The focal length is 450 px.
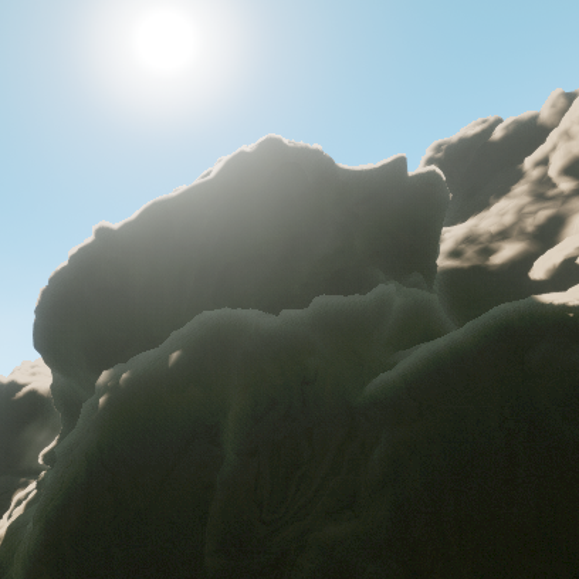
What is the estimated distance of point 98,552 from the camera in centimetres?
2050

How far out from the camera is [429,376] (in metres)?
21.6

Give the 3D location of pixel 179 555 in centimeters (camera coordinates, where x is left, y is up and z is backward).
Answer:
(517, -1192, -2185)

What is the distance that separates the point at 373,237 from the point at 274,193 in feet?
44.3

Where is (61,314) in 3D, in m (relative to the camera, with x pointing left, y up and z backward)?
(24.19, -2.60, -46.00)

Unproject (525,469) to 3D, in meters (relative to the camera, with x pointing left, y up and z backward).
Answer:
(-8.81, -6.66, -19.73)

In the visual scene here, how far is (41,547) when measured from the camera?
19975 millimetres

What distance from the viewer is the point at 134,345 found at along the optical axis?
138ft

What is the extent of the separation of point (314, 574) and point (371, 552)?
7.96 ft

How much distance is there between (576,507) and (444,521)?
4.47 metres

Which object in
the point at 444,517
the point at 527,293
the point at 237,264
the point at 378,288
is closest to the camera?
the point at 444,517

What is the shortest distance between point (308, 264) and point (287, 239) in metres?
3.57

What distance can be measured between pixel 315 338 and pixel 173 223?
23.2 m

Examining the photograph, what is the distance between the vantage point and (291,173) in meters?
44.6

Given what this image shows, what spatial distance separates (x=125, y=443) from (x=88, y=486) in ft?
8.67

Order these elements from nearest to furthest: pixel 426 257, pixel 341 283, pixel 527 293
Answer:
pixel 341 283 → pixel 426 257 → pixel 527 293

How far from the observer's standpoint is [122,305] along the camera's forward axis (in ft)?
146

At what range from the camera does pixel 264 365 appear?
22609 millimetres

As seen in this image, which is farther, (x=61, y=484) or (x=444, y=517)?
(x=61, y=484)

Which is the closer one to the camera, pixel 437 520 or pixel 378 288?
pixel 437 520

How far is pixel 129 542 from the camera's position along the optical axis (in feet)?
69.0

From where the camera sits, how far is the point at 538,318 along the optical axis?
882 inches

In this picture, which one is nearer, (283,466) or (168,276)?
(283,466)
